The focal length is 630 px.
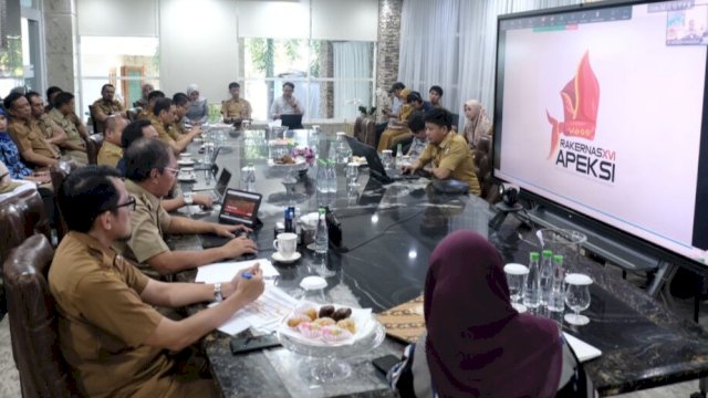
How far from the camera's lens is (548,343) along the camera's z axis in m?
1.23

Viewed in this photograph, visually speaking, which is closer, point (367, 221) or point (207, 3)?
point (367, 221)

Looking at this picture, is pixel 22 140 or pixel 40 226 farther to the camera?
pixel 22 140

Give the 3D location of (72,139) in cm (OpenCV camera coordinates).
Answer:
(-314, -66, 700)

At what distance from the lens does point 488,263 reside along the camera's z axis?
1.22 m

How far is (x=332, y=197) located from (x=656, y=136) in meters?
1.76

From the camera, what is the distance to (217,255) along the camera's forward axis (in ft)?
7.66

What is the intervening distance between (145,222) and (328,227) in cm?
72

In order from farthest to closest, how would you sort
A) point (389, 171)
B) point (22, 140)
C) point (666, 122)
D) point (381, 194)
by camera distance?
1. point (22, 140)
2. point (389, 171)
3. point (381, 194)
4. point (666, 122)

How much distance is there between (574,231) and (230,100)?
772 centimetres

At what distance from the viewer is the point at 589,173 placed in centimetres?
262

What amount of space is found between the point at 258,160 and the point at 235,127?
8.78 ft

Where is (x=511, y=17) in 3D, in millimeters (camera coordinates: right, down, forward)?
(768, -887, 3055)

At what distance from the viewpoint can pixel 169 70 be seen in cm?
984

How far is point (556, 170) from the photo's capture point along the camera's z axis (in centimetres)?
285

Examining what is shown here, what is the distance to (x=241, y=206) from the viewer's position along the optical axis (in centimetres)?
282

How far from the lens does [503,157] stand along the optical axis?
3303mm

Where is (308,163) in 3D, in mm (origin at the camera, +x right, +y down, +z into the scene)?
(-327, -256, 4465)

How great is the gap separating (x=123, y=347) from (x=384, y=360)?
0.77m

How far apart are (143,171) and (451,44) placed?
24.2 feet

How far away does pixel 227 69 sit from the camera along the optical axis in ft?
33.2

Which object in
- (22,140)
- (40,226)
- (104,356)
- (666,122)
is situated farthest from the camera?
(22,140)
